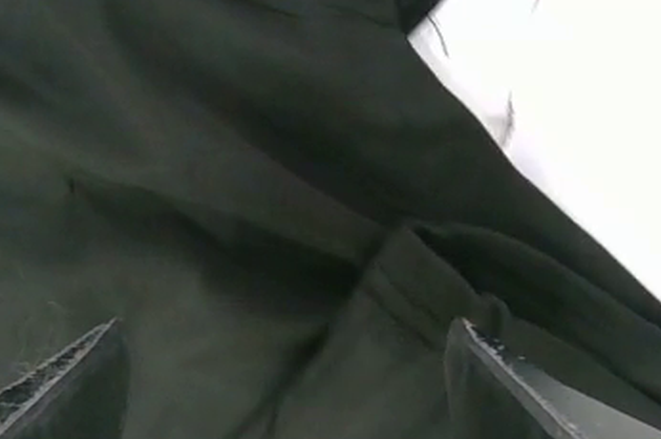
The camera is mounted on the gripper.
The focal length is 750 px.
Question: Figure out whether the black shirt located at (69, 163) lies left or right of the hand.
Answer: left

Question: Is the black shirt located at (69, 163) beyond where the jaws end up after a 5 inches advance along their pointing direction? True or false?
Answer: false

